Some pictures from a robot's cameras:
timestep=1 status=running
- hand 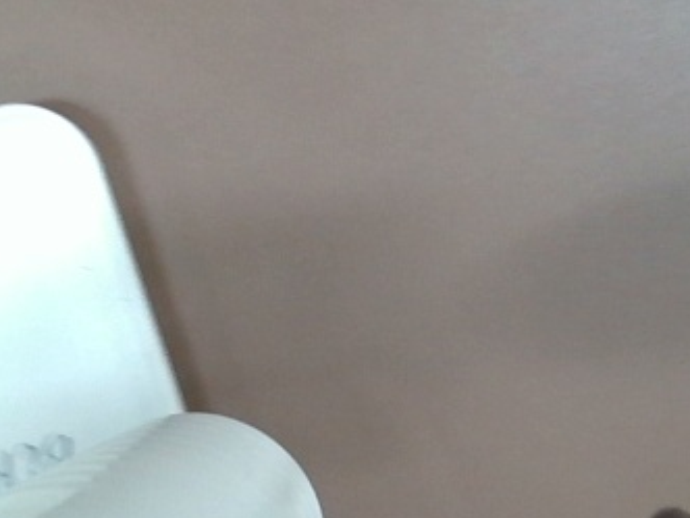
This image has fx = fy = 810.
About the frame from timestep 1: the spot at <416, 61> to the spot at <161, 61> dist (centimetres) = 10.8
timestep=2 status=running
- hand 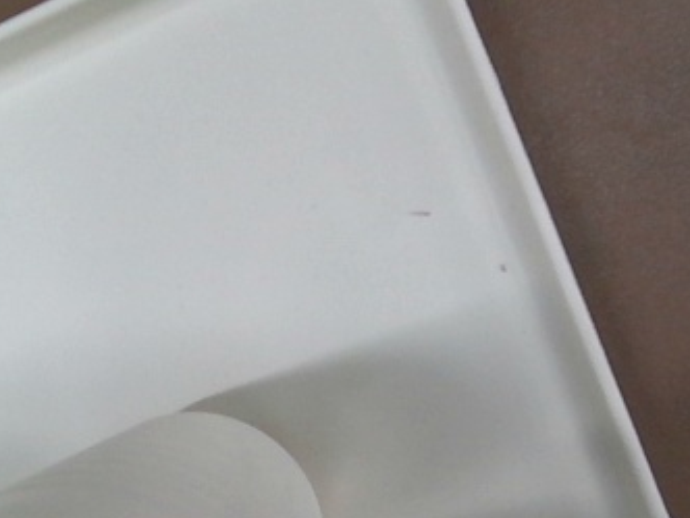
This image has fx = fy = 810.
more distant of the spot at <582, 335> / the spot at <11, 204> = spot at <11, 204>
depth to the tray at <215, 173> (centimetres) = 19.2
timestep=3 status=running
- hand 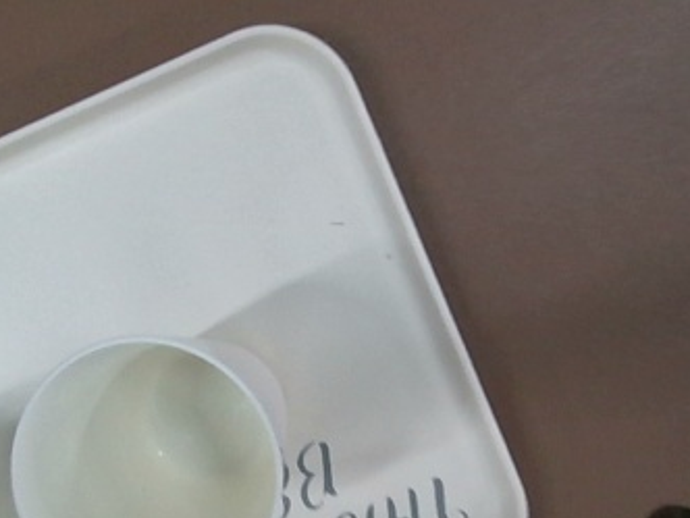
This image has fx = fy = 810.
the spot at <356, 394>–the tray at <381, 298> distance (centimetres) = 3.7
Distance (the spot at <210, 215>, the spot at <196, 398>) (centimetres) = 6.9
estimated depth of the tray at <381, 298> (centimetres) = 29.7
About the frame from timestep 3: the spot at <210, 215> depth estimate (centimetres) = 30.0
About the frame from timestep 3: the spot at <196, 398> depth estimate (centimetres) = 30.2
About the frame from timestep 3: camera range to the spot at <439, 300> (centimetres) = 28.9
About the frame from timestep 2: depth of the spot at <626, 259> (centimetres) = 18.0
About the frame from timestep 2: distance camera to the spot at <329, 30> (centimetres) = 18.7
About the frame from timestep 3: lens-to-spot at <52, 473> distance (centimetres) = 24.5
